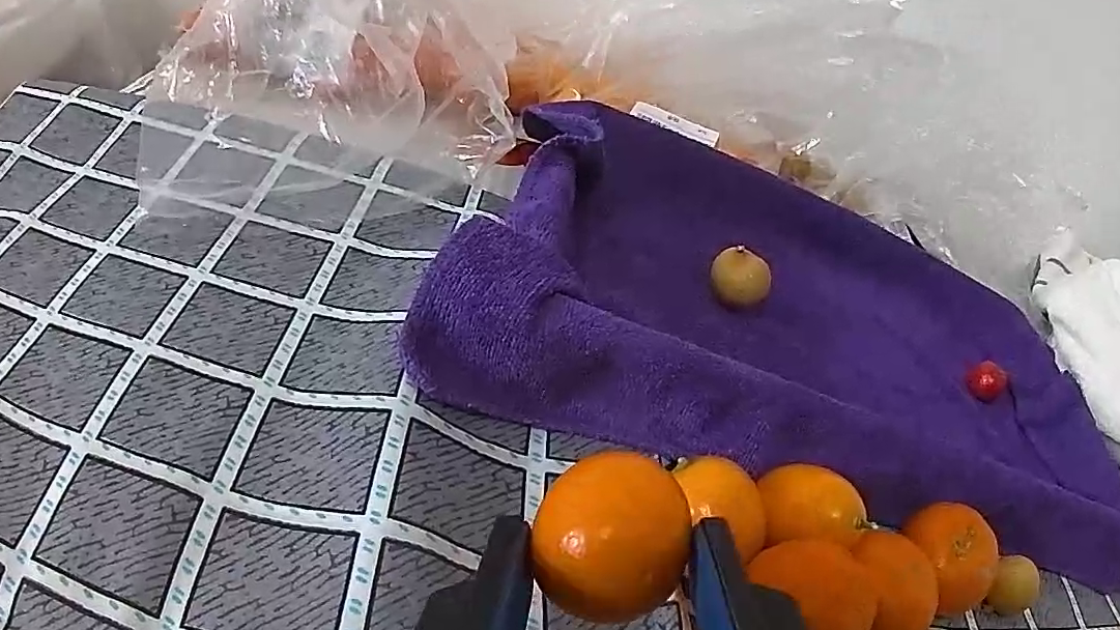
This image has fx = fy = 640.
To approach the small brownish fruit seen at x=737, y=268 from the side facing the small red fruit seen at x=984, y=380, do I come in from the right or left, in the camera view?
right
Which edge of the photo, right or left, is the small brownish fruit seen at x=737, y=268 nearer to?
right
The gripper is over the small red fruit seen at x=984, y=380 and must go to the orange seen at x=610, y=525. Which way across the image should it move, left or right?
left
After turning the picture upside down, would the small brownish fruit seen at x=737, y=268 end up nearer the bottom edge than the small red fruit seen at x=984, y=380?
yes
